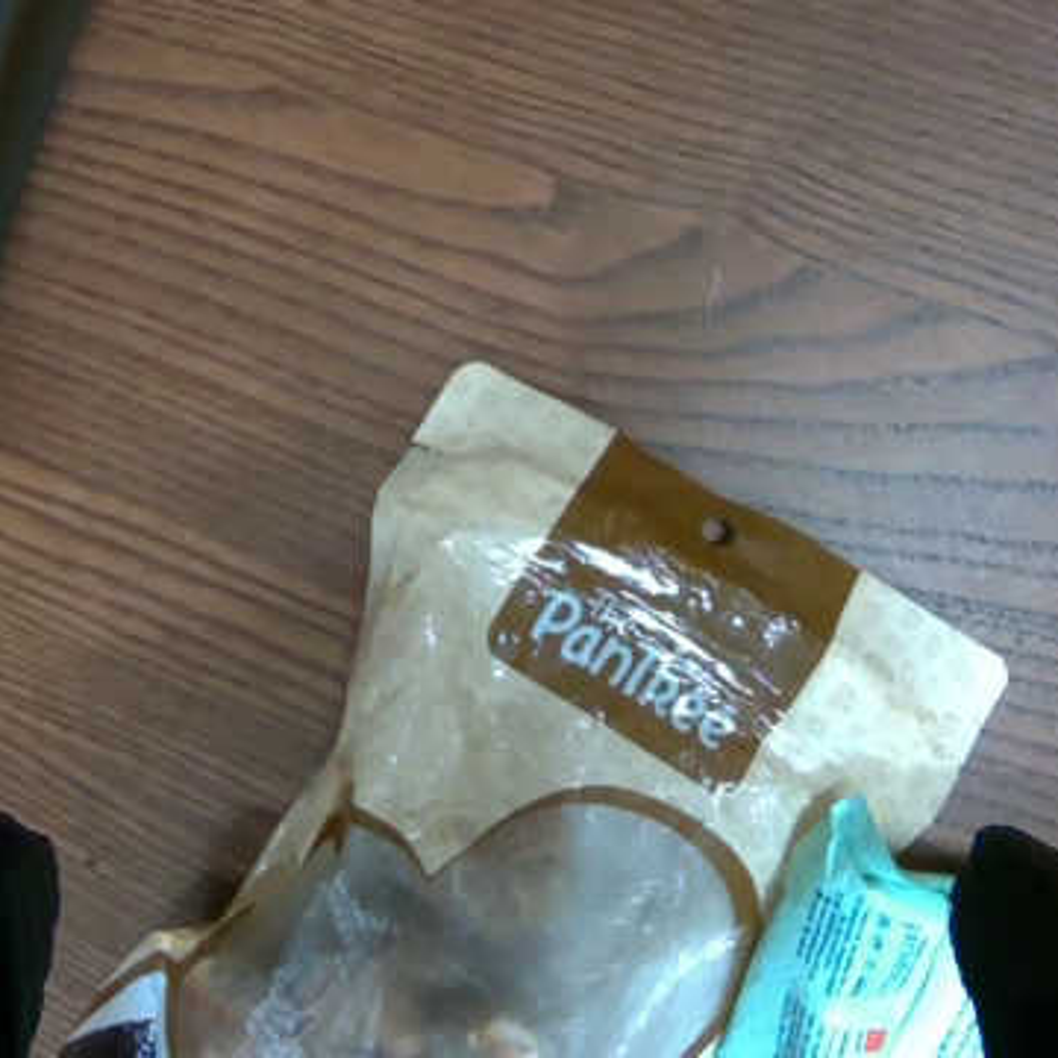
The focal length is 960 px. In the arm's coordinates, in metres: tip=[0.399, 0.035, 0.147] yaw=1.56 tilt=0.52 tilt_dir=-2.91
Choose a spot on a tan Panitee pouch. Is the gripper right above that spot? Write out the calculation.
Tan Panitee pouch: pixel (645, 677)
Spot straight below the gripper: (562, 700)
Offset right in the image: about 0.019 m
Offset up in the image: about 0.006 m
Image right, in the arm's axes = (cos(yaw), sin(yaw)) = (cos(1.56), sin(1.56)) = (0.011, 1.000)
Image up, in the arm's axes = (-sin(yaw), cos(yaw)) = (-1.000, 0.011)
Move = offset right * image right + offset up * image up = 0.019 * (0.011, 1.000) + 0.006 * (-1.000, 0.011) = (-0.006, 0.019) m
Target = tip + move = (0.399, 0.035) + (-0.006, 0.019) = (0.393, 0.054) m
Distance to move = sqrt((-0.006)^2 + 0.019^2) = 0.01992 m
Lined up (within 0.02 m)? 0.01992 < 0.02, so yes
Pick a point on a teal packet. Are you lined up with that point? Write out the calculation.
Teal packet: pixel (853, 988)
Spot straight below the gripper: (562, 700)
Offset right in the image: about 0.064 m
Offset up in the image: about -0.059 m
Image right, in the arm's axes = (cos(yaw), sin(yaw)) = (cos(1.56), sin(1.56)) = (0.011, 1.000)
Image up, in the arm's axes = (-sin(yaw), cos(yaw)) = (-1.000, 0.011)
Move = offset right * image right + offset up * image up = 0.064 * (0.011, 1.000) + (-0.059) * (-1.000, 0.011) = (0.060, 0.063) m
Target = tip + move = (0.399, 0.035) + (0.060, 0.063) = (0.459, 0.098) m
Distance to move = sqrt(0.060^2 + 0.063^2) = 0.087 m
Lined up (within 0.02 m)? 0.087 >= 0.02, so no
